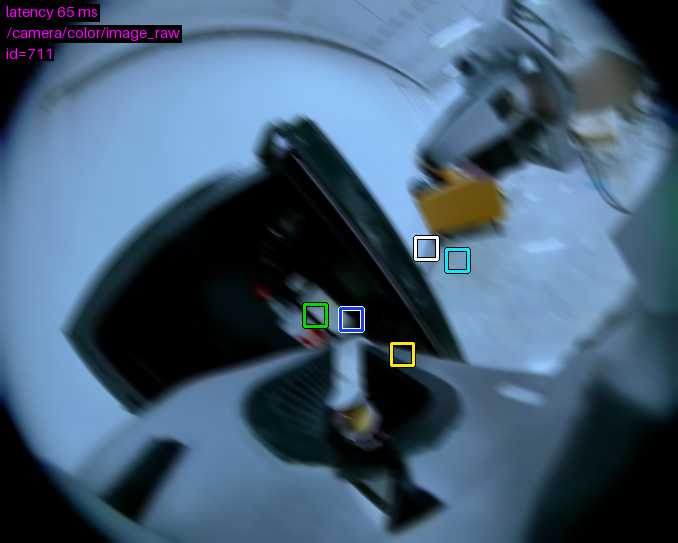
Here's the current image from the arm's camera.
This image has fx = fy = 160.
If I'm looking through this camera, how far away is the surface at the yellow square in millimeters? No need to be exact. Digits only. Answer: 81
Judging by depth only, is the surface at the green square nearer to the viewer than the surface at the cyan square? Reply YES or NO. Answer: YES
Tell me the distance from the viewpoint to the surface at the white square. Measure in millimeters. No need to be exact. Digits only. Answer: 1342
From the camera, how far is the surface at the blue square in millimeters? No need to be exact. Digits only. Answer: 394
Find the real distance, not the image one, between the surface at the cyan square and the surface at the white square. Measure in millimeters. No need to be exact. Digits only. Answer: 287
